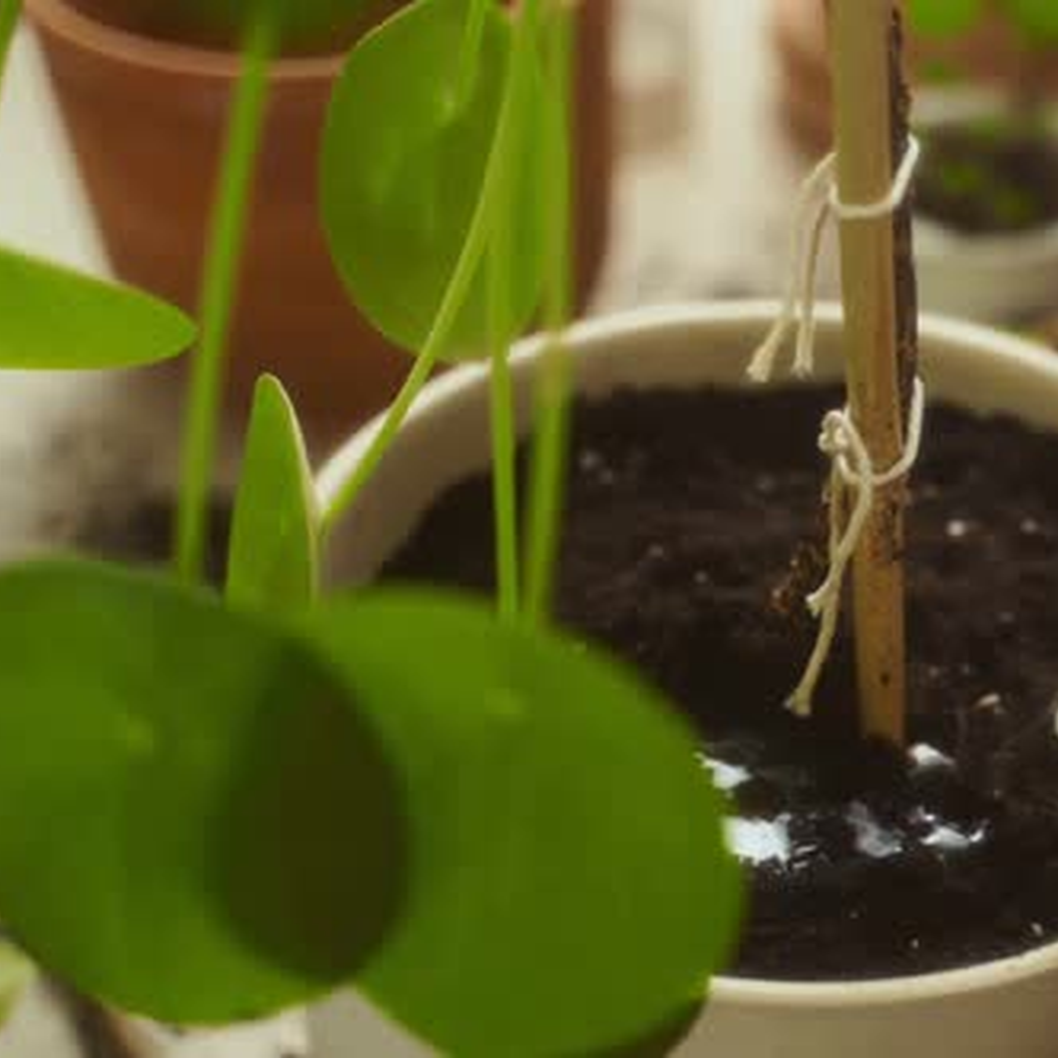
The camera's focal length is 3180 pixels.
Input: Tell me the distance between the small white pot @ (x=1043, y=250) and the plant stem @ (x=221, y=304). [inches] Round it. Just the number.
Output: 13
